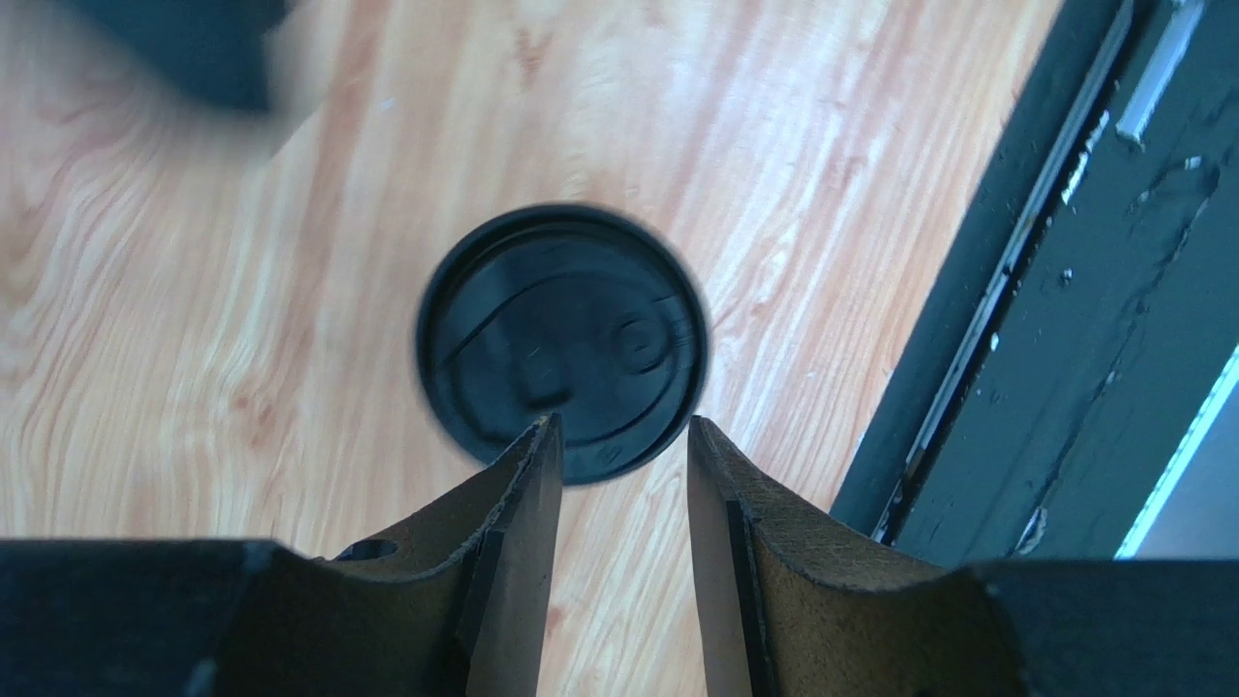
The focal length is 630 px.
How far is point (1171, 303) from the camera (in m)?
0.29
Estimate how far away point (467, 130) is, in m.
0.26
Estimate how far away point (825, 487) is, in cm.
31.2
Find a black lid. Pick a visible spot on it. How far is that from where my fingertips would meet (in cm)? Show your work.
Where the fingertips would meet: at (625, 434), depth ≈ 14.9 cm
Black lid: at (561, 320), depth ≈ 17.6 cm
Ahead = object depth - fingertip depth = 17.6 - 14.9 = 2.7 cm
Right of the fingertips ≈ -1.8 cm
Down from the fingertips ≈ -2.8 cm
Total distance = √(ahead² + right² + down²) = √(2.7² + (-1.8)² + (-2.8)²) = 4.3 cm
